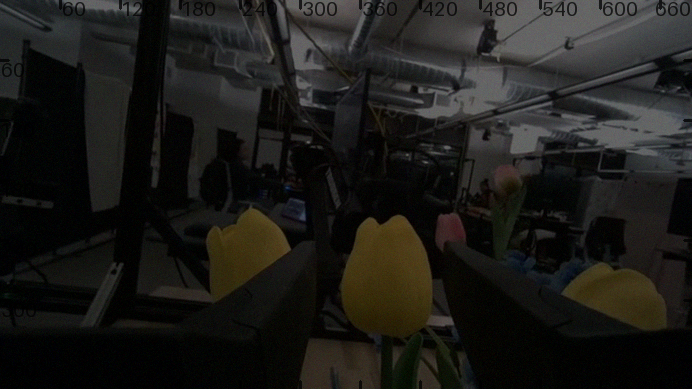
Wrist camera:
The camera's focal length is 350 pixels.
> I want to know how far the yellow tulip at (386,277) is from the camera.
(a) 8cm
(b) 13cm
b
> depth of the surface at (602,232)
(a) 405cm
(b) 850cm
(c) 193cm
a
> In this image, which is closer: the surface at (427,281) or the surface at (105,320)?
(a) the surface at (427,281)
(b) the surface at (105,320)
a
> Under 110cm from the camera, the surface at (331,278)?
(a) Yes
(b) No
a
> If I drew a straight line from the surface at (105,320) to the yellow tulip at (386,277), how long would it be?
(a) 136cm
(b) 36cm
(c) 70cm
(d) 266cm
c
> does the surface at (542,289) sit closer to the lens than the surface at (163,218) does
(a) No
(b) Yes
b
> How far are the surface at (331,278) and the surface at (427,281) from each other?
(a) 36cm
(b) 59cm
b
